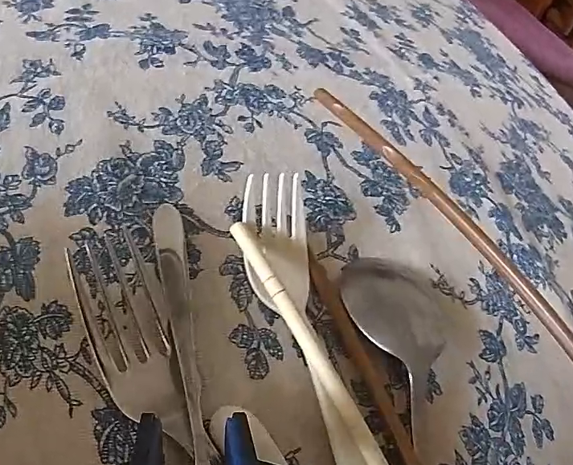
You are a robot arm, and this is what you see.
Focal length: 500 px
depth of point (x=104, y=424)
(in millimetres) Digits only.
123

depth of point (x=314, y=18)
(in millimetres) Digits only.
324

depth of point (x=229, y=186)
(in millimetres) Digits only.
195

